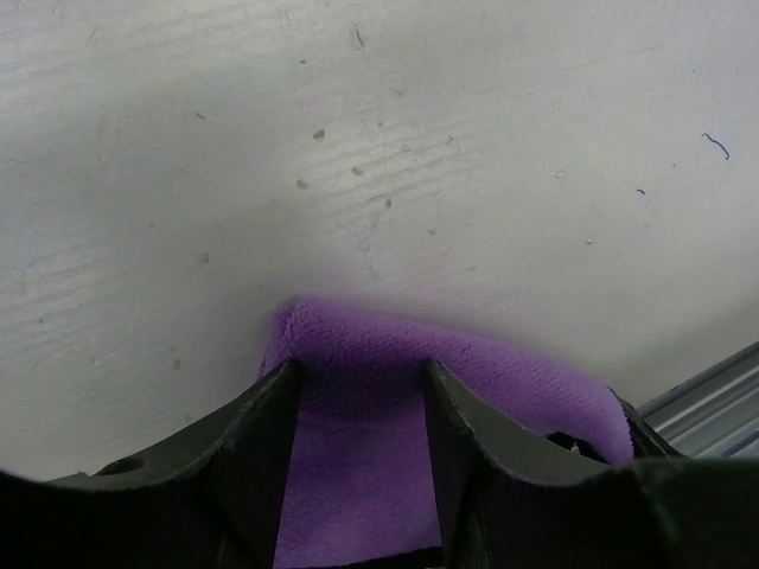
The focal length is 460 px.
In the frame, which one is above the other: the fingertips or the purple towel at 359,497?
The fingertips
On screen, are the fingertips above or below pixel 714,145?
Below
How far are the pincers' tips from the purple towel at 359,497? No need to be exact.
Around 6 cm
